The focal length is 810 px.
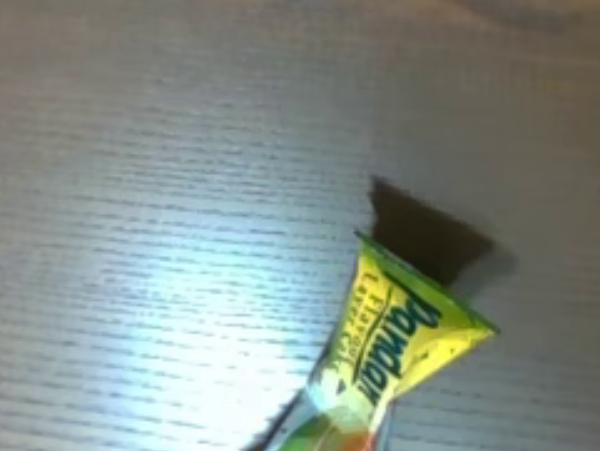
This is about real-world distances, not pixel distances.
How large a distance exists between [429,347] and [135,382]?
0.116m

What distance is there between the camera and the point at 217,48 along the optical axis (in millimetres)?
275

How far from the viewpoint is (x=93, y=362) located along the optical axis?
12.21 inches

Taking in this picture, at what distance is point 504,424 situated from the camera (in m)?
0.303

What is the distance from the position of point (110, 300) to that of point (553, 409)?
170 millimetres

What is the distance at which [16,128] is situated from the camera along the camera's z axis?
0.288 metres

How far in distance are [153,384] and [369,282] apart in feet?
0.323

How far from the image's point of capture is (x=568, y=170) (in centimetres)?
27.5

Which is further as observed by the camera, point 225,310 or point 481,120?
point 225,310

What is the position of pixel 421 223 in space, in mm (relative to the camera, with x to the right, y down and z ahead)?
(44, -1, 285)

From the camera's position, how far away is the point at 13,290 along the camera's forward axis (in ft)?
0.999

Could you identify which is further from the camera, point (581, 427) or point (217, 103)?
point (581, 427)

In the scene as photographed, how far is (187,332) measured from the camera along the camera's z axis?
0.996 feet

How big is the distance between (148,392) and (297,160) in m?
0.105

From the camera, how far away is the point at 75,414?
31.7cm

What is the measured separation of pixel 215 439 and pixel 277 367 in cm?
3.9

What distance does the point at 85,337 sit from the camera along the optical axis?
0.307 metres

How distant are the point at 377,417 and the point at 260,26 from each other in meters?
0.135

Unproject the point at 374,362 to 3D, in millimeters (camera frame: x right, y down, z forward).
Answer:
(25, 45, 264)

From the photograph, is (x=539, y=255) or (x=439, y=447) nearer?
(x=539, y=255)

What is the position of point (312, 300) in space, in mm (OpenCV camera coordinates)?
(5, 27, 296)
